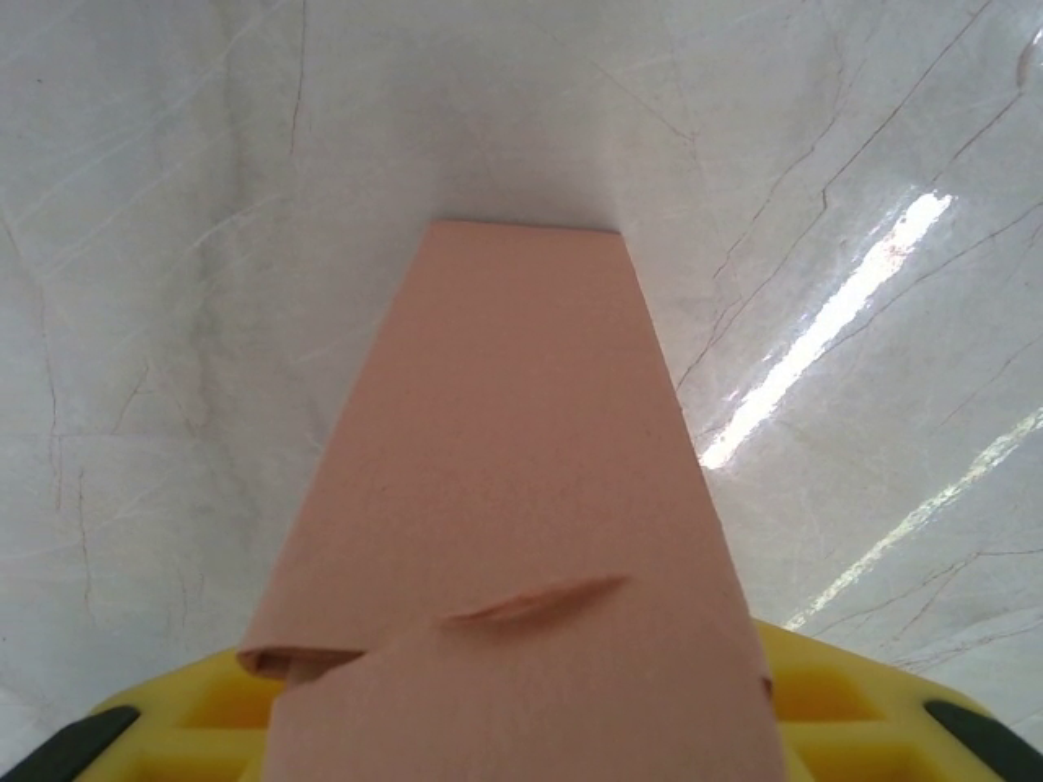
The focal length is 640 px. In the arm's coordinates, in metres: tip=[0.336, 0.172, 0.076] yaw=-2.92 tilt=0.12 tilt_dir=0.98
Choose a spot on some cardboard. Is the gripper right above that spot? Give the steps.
Cardboard: pixel (509, 476)
Spot straight below the gripper: (547, 389)
Error right in the image ~ 0.000 m
Error up in the image ~ 0.035 m (measured in the arm's xy plane; from this camera angle, the point appears below the landing spot)
Image right, in the arm's axes = (cos(yaw), sin(yaw)) = (cos(-2.92), sin(-2.92)) = (-0.976, -0.220)
Image up, in the arm's axes = (-sin(yaw), cos(yaw)) = (0.220, -0.976)
Move = error right * image right + error up * image up = 0.000 * (-0.976, -0.220) + 0.035 * (0.220, -0.976) = (0.008, -0.034) m
Target = tip + move = (0.336, 0.172) + (0.008, -0.034) = (0.344, 0.138) m
Length of the move = sqrt(0.008**2 + (-0.034)**2) = 0.035 m
Lined up (within 0.02 m)? 0.035 >= 0.02, so no
